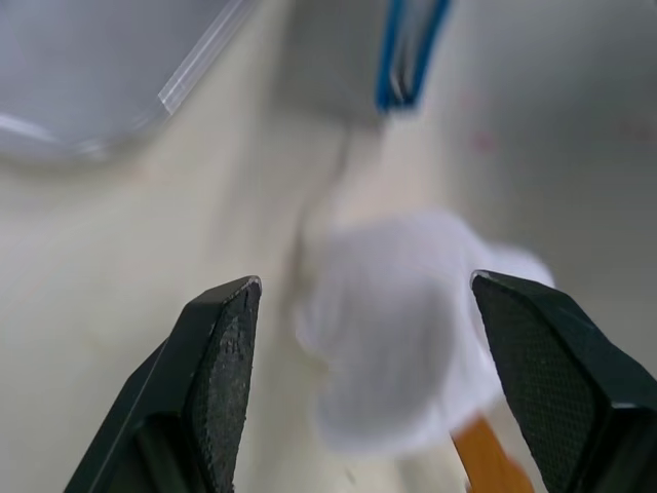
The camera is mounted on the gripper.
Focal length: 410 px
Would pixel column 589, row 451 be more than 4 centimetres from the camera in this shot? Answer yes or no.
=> Yes.
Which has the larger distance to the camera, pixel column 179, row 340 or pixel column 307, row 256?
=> pixel column 307, row 256
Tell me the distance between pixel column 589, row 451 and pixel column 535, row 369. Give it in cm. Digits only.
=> 1.6
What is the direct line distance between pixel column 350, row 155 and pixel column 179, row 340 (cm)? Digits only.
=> 15.1
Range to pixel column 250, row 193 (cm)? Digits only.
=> 19.2
